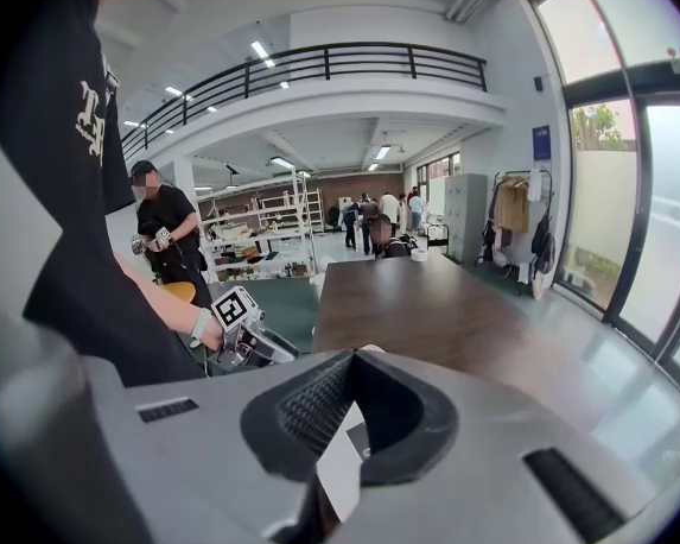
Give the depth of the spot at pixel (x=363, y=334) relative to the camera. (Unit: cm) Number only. 56.3
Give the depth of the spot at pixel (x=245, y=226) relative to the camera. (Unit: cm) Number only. 324.2
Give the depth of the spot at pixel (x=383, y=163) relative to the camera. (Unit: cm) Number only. 480.8
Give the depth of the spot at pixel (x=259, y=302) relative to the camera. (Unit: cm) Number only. 251.3
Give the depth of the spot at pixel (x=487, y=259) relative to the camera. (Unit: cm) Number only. 244.1
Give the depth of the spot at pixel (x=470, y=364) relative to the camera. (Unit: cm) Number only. 38.1
